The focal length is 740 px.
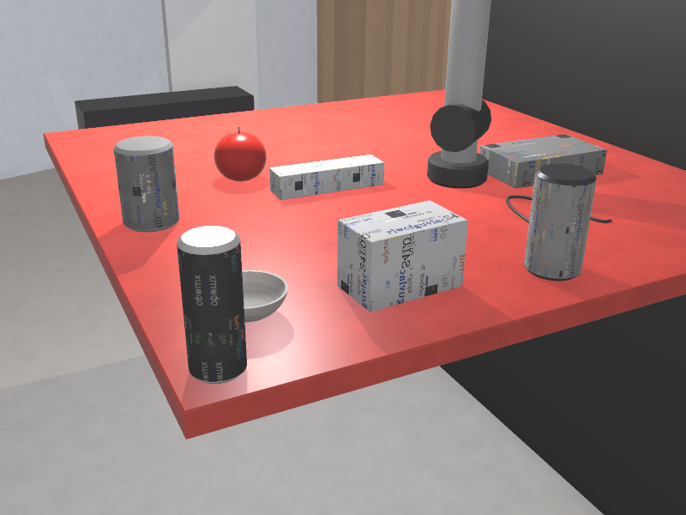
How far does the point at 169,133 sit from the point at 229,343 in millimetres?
838

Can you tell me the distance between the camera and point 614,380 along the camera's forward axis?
1458 millimetres

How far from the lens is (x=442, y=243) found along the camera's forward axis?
79.8cm

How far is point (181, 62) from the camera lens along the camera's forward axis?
306.6 centimetres

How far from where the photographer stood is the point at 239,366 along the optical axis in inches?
26.16

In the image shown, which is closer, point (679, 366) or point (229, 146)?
point (229, 146)

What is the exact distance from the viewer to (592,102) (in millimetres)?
1374

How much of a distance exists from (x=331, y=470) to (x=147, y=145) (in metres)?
0.984

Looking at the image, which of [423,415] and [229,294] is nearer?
[229,294]

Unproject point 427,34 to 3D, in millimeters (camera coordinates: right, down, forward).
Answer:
(439, -1157, 3859)

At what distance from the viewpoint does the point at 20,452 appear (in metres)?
1.718

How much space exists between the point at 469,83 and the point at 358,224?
401 mm

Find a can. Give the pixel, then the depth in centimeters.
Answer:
(213, 303), 62.4 centimeters

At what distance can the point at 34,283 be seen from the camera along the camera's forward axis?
2.485 meters

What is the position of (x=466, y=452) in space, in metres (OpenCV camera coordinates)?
(0.287, 0.455, 1.733)

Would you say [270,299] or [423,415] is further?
[423,415]

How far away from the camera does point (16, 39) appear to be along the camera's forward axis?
327.3 centimetres

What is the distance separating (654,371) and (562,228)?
2.214ft
